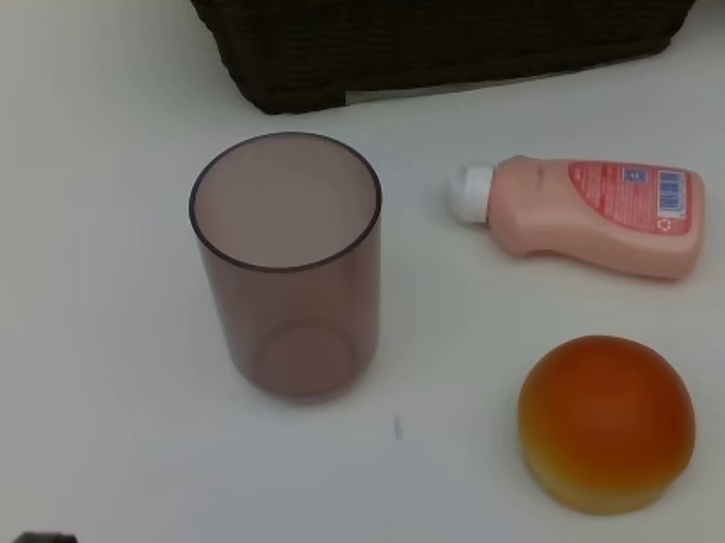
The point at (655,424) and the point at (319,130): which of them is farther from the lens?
point at (319,130)
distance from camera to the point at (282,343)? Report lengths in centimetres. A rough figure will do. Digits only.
38
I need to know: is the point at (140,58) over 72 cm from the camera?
no
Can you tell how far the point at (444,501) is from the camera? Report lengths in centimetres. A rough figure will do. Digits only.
40
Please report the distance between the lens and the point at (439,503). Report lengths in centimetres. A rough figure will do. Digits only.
40
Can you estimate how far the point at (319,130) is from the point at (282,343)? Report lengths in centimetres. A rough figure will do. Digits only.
18
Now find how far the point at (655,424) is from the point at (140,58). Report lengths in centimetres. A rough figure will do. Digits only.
34
